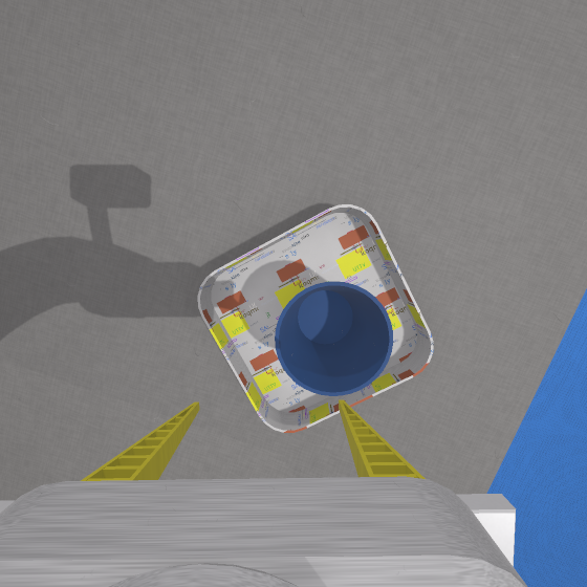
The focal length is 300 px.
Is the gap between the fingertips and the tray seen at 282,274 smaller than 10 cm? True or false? false
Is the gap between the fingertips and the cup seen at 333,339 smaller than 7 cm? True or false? false
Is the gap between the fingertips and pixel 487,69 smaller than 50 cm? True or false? true
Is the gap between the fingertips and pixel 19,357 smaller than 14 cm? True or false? false
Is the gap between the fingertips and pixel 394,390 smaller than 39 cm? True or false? true
